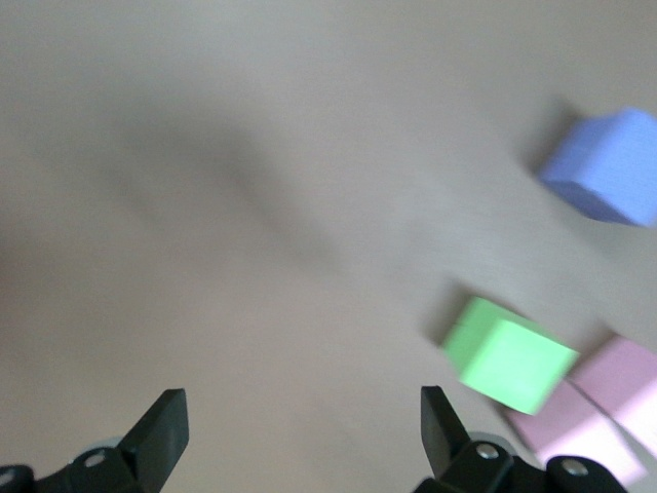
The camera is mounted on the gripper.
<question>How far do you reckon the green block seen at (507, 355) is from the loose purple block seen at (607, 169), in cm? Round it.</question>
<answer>15</answer>
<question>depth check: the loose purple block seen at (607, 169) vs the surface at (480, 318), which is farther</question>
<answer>surface at (480, 318)</answer>
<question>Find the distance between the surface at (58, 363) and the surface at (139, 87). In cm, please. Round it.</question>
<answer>26</answer>
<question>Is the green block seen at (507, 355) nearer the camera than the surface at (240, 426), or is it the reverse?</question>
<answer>green block seen at (507, 355)</answer>
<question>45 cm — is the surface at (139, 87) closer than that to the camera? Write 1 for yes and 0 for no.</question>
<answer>1</answer>
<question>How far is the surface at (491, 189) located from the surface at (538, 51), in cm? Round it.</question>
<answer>11</answer>
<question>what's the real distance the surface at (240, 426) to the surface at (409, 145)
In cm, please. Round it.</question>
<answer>30</answer>
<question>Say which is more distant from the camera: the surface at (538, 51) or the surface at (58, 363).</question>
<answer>surface at (58, 363)</answer>
